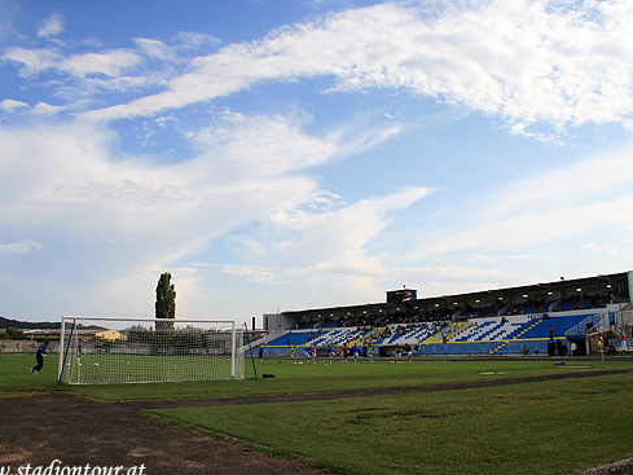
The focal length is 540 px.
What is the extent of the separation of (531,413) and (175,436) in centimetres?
757

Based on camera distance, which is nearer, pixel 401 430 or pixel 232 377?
pixel 401 430

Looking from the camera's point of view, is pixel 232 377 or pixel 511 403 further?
pixel 232 377

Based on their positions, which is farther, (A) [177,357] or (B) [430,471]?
(A) [177,357]

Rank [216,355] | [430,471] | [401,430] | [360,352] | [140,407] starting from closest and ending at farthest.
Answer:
[430,471] → [401,430] → [140,407] → [216,355] → [360,352]

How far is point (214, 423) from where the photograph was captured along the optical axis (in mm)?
11039

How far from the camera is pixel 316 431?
1010 centimetres

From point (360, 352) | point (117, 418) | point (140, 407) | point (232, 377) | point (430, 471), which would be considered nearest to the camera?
point (430, 471)

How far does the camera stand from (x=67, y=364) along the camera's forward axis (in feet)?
77.2

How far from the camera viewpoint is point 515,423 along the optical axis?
1054cm

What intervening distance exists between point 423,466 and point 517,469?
117cm

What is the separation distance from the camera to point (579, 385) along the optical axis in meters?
18.4

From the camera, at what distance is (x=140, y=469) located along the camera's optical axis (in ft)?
24.0

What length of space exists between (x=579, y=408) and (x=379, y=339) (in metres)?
59.7

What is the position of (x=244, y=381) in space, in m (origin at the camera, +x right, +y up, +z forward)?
(-3.34, -6.63, 24.91)

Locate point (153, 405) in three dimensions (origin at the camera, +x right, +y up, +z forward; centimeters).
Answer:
(-443, -457, 1469)

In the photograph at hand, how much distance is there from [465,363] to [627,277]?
2285 cm

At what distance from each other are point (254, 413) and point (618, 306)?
4746 centimetres

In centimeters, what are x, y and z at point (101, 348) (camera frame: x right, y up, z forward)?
(-1223, -635, 3076)

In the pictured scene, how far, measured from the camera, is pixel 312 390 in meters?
19.4

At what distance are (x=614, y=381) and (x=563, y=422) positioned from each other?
10.8 metres

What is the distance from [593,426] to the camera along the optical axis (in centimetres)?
996

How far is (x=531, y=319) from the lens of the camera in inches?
2262
